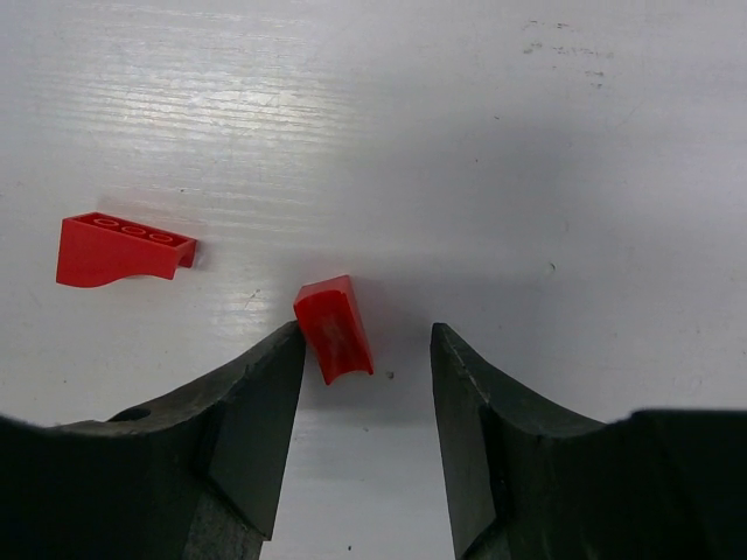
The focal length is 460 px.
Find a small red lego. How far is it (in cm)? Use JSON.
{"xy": [325, 306], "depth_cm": 13.5}
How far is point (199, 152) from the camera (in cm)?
13.3
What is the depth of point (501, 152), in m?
0.137
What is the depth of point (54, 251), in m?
0.139
